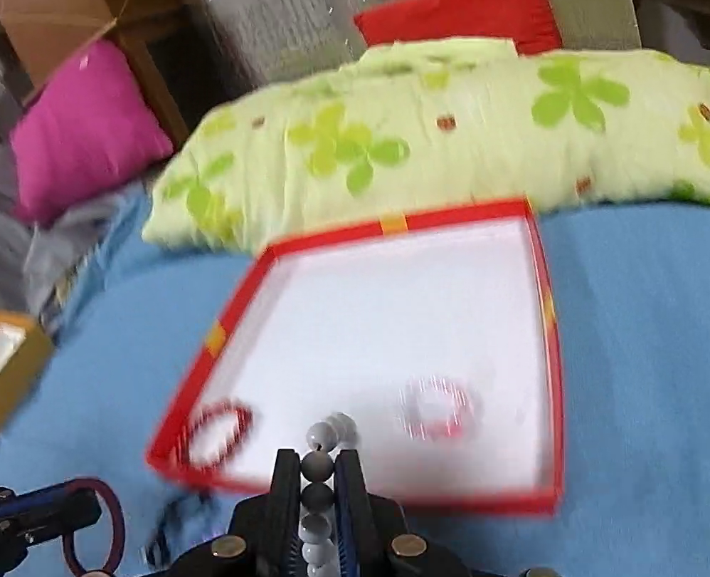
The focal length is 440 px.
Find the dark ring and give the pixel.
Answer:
(92, 529)

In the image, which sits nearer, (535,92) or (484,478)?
(484,478)

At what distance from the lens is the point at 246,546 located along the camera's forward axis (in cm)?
7.4

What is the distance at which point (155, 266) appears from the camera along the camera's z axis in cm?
61.7

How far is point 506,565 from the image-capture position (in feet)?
0.56

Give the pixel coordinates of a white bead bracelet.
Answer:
(319, 507)

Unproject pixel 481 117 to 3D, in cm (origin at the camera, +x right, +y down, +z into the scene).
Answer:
(12.4, -16.8, 39.1)

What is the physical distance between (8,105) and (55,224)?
3.95 meters

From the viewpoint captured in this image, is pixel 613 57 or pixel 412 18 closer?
pixel 613 57

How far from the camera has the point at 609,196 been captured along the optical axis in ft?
1.18

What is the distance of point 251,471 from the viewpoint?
0.853 feet

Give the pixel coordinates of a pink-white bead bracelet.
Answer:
[435,406]

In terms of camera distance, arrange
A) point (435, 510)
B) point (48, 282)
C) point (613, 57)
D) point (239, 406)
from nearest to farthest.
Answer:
point (435, 510)
point (239, 406)
point (613, 57)
point (48, 282)

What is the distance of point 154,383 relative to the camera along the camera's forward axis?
379 millimetres

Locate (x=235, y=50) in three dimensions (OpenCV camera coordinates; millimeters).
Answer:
(-283, -619, 970)

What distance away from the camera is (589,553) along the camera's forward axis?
159 mm

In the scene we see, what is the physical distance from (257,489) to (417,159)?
33.0cm

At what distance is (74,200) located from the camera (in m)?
0.77

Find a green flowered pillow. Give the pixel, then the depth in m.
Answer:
(444,144), 0.406 m

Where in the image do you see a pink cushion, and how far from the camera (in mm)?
(82, 128), 736 mm

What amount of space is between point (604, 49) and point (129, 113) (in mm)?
993

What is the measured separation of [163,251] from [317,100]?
0.32m
